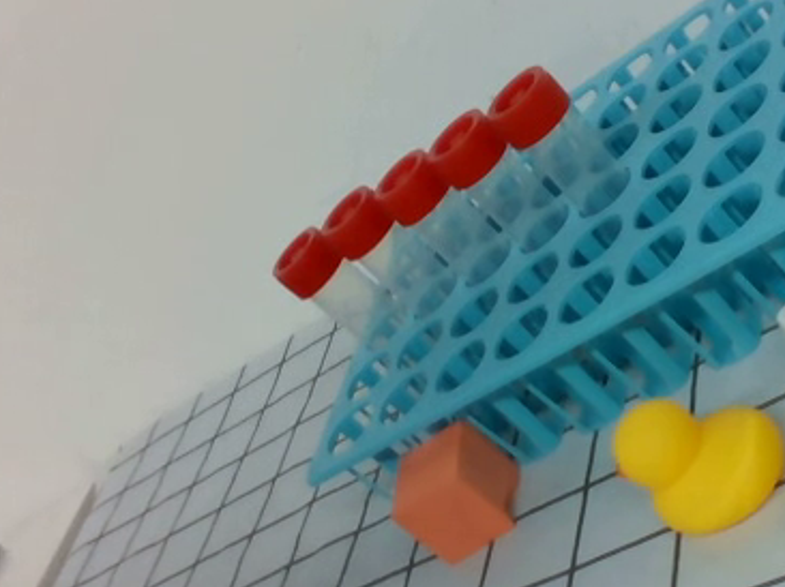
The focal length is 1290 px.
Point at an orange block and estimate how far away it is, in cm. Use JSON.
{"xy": [453, 483], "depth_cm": 44.3}
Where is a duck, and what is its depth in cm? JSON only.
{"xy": [711, 470], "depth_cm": 36.7}
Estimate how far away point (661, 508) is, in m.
0.377
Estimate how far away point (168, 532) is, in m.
0.672
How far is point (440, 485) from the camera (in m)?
0.447
